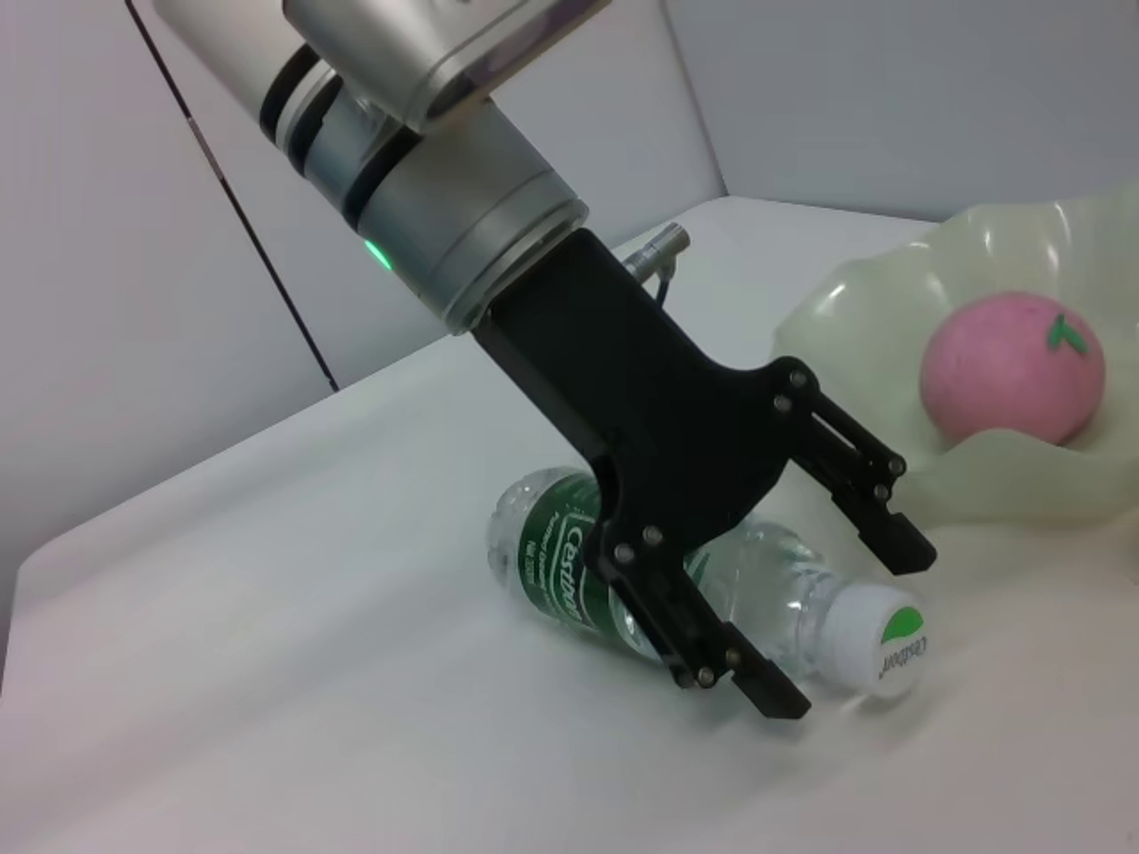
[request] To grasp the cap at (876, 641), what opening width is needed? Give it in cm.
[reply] about 3.2cm
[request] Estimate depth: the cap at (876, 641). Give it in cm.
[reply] about 30.8cm
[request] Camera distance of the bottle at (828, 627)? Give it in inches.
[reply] about 12.6in
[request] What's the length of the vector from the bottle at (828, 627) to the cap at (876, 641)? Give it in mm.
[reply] about 17mm
